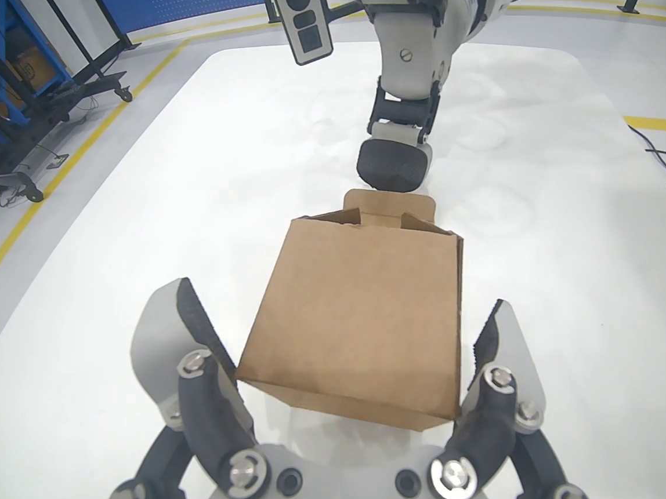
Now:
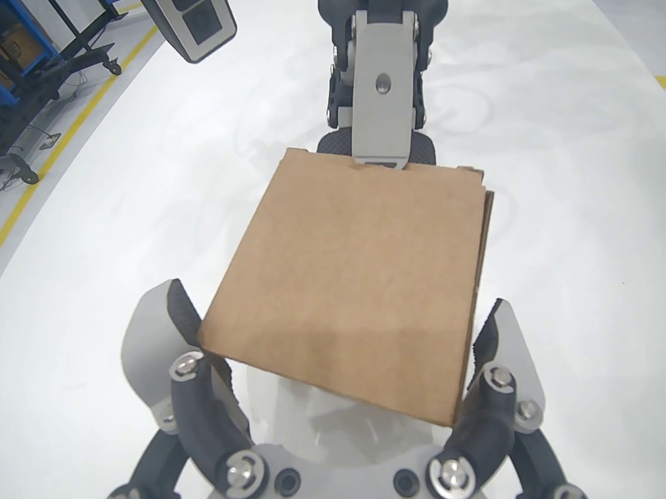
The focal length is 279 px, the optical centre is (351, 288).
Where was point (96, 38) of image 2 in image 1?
[108, 65]
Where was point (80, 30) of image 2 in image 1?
[93, 57]
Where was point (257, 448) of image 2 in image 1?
on the gripper
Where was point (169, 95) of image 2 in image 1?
[187, 131]
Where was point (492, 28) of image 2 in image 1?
[480, 83]
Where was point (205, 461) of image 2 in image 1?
on the gripper
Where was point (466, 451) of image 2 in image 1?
on the gripper
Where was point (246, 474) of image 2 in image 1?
on the gripper
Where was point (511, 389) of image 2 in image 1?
on the gripper
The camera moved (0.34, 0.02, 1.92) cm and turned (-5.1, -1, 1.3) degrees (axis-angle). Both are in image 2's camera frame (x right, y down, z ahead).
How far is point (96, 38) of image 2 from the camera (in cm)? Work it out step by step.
Match in image 1: (108, 65)
Lens distortion: too large to triangulate
Estimated depth ≈ 219.3 cm
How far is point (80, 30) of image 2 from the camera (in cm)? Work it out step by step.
Match in image 1: (93, 57)
Lens distortion: too large to triangulate
Estimated depth ≈ 206.8 cm
